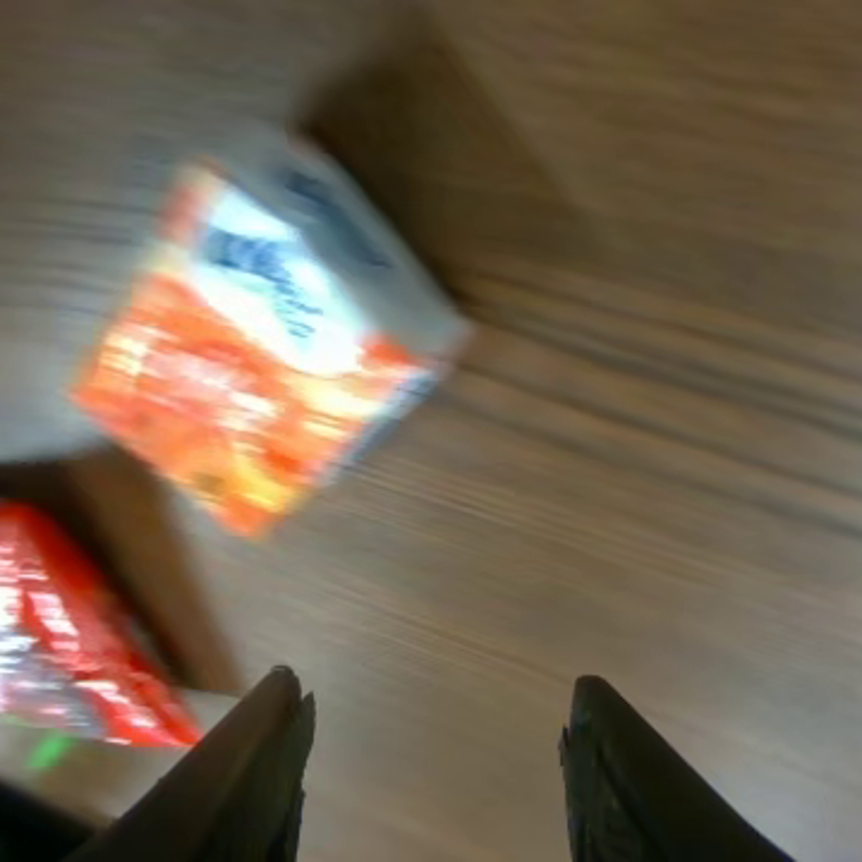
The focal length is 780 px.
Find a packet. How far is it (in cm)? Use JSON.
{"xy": [286, 336], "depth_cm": 14.0}
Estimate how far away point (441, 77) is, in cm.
13.2
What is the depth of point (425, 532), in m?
0.190
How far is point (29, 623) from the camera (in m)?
0.230
